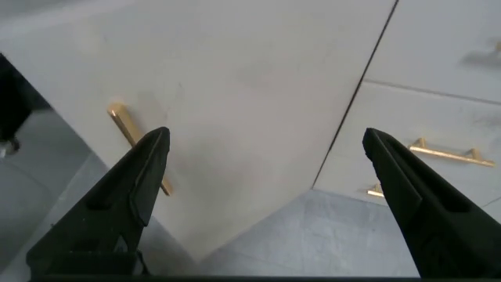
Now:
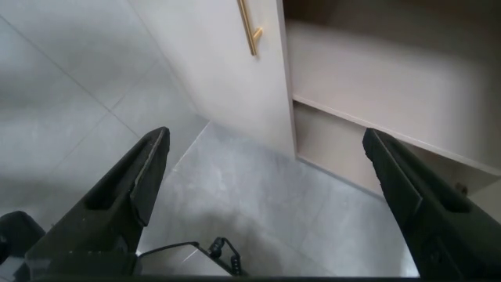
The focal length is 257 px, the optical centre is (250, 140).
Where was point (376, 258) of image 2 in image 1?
[274, 228]
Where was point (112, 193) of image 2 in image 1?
on the gripper
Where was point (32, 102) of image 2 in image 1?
out of view
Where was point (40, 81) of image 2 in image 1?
out of view
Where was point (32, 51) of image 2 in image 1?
out of view
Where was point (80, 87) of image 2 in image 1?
out of view
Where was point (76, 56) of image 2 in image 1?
out of view
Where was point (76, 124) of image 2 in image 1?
out of view
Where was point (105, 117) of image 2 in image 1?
out of view
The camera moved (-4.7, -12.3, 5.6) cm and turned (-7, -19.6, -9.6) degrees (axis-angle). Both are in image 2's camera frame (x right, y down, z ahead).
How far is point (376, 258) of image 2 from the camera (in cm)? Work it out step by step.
Match in image 1: (274, 228)
Lens distortion: small
With the camera's turn undone = (274, 228) rotated by (7, 19.6, 9.6) degrees = (353, 210)
Shift in y = 210 - 258 = -48 px
Pixels from centre = 210 - 140 = 70 px
Depth = (focal length · move down - pixels from centre · move ahead) / shift = (257 · (-12.3) - 70 · 5.6) / (-48) = (-3161.1 - 392) / (-48) = -3553.1 / (-48) = 74.0 cm
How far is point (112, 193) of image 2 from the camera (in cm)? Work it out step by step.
Match in image 1: it moves with the camera, so can't triangulate
Depth ≈ 8.5 cm
